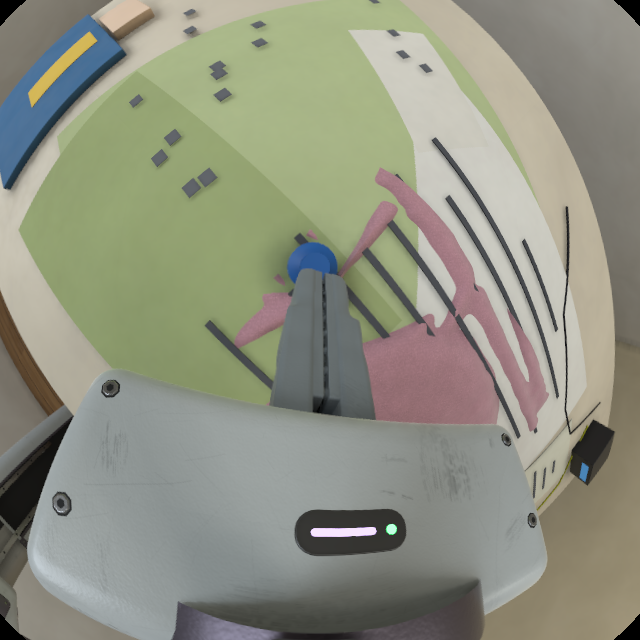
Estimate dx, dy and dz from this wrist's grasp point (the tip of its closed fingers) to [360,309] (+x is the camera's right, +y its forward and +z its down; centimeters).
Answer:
(4.3, 12.3, 1.6)

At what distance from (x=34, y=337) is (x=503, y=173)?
71.5 cm

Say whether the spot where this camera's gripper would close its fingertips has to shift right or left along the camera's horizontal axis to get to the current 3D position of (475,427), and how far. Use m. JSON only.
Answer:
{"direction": "right", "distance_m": 0.042}

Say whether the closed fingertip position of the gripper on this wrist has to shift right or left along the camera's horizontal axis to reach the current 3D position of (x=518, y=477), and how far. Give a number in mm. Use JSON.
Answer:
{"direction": "right", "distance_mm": 51}

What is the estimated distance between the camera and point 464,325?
289 millimetres

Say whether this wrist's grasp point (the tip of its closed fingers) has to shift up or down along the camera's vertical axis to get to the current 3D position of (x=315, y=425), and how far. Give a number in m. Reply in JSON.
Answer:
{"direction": "down", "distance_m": 0.046}

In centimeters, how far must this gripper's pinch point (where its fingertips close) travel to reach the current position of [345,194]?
14.6

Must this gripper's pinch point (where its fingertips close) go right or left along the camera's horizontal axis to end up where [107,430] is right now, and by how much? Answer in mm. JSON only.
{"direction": "left", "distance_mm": 35}

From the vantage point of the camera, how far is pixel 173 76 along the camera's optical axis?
0.601ft

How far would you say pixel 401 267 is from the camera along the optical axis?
268 millimetres

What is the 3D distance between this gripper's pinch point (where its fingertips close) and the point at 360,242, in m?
0.129

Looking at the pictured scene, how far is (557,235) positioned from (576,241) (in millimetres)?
84

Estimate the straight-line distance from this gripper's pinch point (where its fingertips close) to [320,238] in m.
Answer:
0.119

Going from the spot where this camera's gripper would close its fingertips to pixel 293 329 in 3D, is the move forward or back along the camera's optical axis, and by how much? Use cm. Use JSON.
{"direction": "back", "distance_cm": 5.9}

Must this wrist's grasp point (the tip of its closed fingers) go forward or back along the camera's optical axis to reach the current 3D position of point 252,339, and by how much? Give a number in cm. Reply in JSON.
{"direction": "forward", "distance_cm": 11.5}

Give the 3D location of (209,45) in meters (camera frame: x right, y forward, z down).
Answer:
(-0.141, 0.178, -0.350)

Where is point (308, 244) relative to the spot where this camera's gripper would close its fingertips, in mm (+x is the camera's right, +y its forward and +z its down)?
(-8, 67, -36)

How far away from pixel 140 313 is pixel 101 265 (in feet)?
0.256

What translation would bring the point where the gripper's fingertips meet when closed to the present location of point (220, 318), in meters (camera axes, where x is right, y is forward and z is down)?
(-0.099, 0.107, 0.025)

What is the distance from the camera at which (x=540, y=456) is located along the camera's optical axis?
404 millimetres
